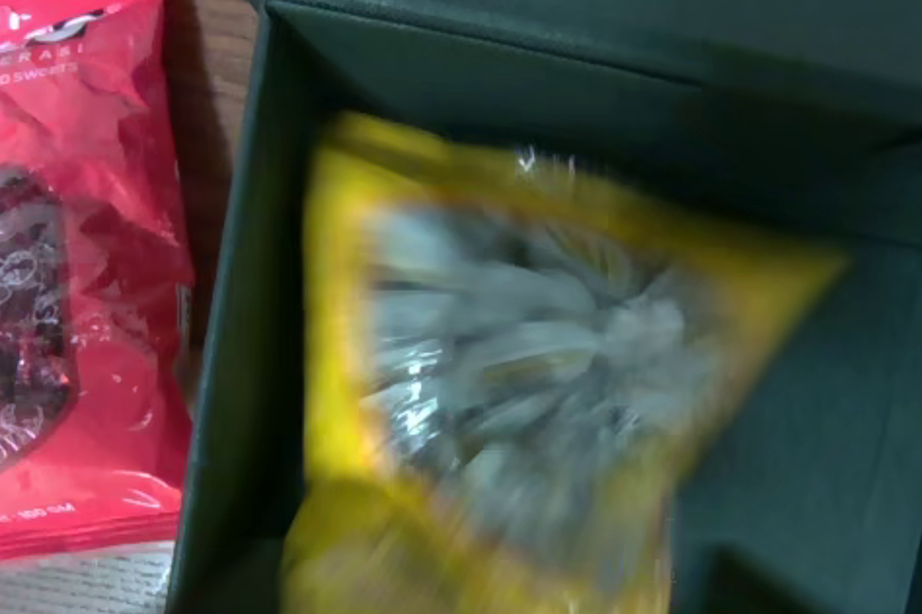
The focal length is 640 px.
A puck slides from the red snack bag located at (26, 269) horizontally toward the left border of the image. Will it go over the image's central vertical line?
No
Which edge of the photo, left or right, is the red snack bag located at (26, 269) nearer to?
Left
